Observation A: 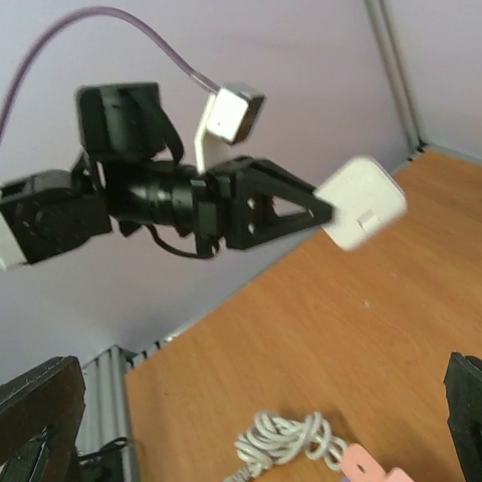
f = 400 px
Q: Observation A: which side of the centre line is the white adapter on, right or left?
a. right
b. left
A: a.
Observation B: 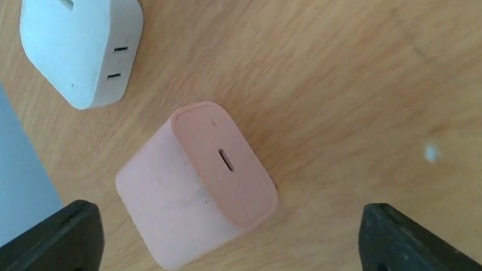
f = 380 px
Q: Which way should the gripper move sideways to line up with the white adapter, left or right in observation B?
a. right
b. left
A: b.
